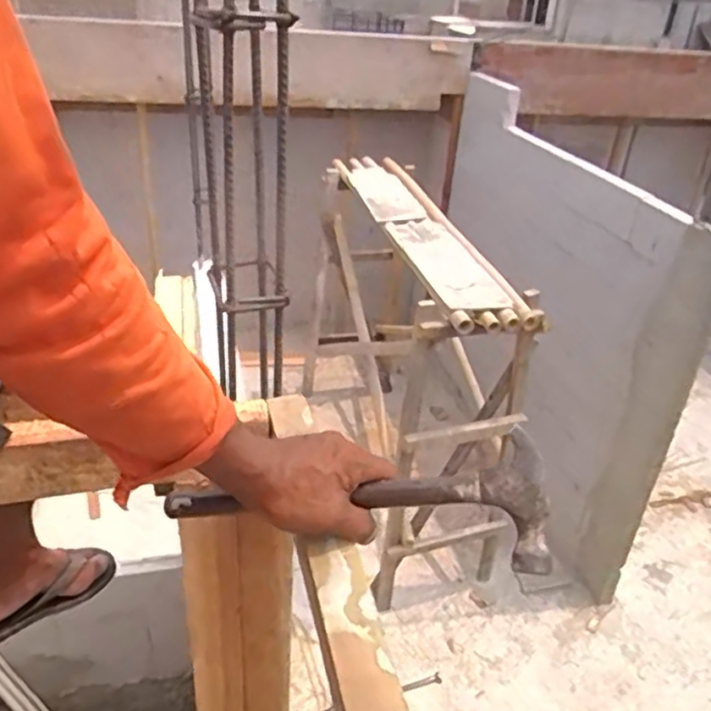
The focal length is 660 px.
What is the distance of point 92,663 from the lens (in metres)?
2.327

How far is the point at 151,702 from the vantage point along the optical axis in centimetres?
246.9

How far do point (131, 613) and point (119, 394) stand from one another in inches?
89.13

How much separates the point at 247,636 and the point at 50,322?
0.492 m

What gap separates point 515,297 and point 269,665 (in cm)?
162.2

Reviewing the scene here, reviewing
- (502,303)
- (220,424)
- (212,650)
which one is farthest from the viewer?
(502,303)

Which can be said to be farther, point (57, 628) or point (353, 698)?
point (57, 628)

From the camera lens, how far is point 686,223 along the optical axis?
2.255 meters

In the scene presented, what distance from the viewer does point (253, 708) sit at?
762 mm

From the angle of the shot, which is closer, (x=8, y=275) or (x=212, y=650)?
(x=8, y=275)

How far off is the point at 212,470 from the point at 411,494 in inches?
5.51

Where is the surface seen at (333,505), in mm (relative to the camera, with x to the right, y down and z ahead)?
(-15, 102, 451)

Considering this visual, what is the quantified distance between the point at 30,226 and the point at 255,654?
570 millimetres

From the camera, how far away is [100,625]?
233.6cm

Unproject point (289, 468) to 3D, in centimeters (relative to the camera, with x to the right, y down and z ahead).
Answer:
(-4.6, 7.7, 45.4)

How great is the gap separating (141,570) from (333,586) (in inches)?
83.65

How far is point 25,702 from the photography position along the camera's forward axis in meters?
2.311

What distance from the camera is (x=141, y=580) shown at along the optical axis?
2.357 metres

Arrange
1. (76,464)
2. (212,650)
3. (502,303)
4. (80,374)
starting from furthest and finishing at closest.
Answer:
1. (502,303)
2. (212,650)
3. (76,464)
4. (80,374)

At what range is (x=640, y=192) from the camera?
2.470 m

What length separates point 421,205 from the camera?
280.1 centimetres

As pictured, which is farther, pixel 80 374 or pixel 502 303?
pixel 502 303

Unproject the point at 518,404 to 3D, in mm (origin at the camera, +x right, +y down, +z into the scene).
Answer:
(581, 174, 2363)
